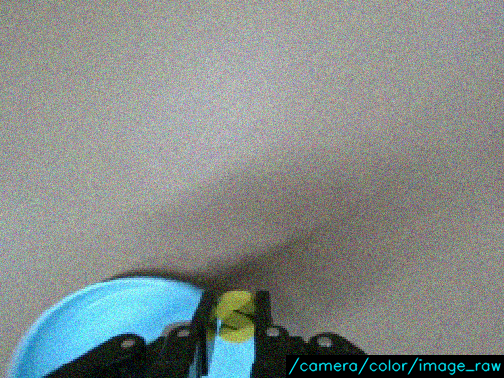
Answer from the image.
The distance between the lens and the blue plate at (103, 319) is 237 mm.
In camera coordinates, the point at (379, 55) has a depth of 222 mm.
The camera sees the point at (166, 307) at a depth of 236 mm.
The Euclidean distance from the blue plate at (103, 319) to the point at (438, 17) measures 339 mm.
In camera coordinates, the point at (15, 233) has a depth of 234 mm.
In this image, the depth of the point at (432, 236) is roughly 242 mm.
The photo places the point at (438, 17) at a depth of 219 mm.
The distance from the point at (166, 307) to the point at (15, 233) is 130 mm.
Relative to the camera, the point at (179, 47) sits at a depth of 218 mm.
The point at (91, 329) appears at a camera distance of 238 mm.
